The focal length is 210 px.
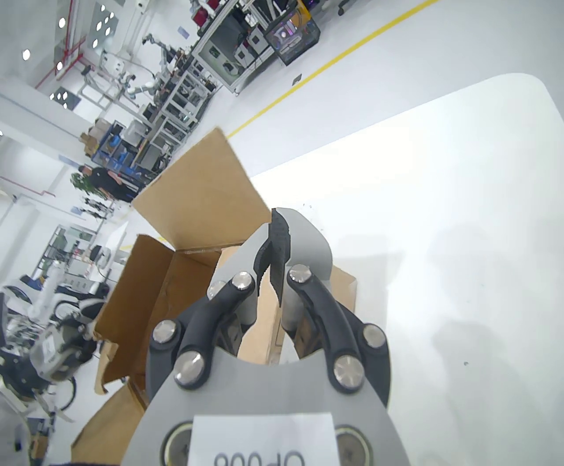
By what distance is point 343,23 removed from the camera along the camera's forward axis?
77.41 inches

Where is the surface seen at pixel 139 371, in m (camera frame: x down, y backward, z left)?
(0.239, -0.333, 0.221)

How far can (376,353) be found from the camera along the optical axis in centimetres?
6.4

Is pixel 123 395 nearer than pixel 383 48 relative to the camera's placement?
Yes

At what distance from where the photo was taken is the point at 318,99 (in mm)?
1721

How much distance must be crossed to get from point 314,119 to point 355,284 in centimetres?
164.4

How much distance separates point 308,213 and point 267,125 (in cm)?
202.5

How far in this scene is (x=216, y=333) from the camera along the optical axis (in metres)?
0.069

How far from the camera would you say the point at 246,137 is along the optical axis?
8.000ft

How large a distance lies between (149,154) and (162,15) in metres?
3.058

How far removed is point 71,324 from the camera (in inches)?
11.32

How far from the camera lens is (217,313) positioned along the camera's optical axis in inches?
2.89

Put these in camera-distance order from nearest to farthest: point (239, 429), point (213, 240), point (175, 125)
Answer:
point (239, 429) → point (213, 240) → point (175, 125)

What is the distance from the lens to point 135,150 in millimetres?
4821

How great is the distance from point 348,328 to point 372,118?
1.468 metres

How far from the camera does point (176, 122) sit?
4.604m

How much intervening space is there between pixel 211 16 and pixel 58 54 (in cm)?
486.5

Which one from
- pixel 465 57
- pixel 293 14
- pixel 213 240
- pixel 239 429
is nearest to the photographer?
pixel 239 429

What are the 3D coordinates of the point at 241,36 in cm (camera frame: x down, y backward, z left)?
(-269.4, -289.2, 46.5)

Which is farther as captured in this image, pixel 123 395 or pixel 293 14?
pixel 293 14

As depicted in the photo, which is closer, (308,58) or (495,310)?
(495,310)

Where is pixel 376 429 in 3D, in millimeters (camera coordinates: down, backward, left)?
(48, -46, -24)

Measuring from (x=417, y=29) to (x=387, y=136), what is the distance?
1.633 m
